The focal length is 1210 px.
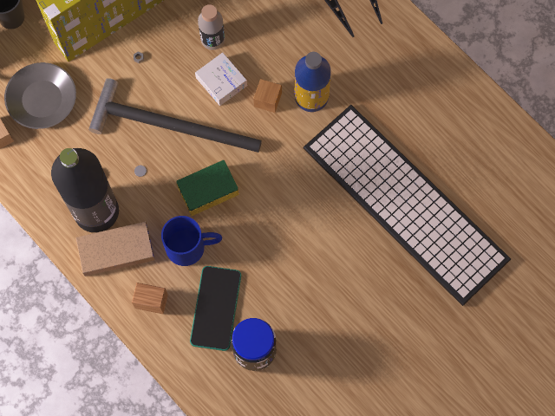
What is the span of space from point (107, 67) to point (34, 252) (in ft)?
2.26

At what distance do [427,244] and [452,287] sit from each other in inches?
3.67

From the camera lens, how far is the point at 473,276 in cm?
227.5

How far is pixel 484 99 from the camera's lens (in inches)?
94.53

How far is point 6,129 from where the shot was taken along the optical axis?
2345 mm

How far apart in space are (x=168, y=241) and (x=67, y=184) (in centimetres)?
29.5

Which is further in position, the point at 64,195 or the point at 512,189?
the point at 512,189

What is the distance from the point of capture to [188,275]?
2.30 meters

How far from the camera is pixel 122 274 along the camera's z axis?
230.0 cm

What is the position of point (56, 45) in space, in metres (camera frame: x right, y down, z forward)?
(-0.443, -0.326, 2.430)

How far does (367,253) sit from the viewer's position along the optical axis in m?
2.31

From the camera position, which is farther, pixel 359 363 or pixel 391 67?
pixel 391 67

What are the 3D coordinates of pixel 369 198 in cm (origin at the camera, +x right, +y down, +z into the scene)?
(17.7, -1.7, 232.3)

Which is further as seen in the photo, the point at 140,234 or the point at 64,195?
the point at 140,234

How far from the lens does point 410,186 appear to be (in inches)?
91.72

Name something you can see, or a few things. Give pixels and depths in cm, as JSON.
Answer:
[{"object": "box", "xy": [114, 249], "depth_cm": 228.7}]

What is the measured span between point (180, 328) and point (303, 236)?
29.1 cm

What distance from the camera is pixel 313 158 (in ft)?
7.75
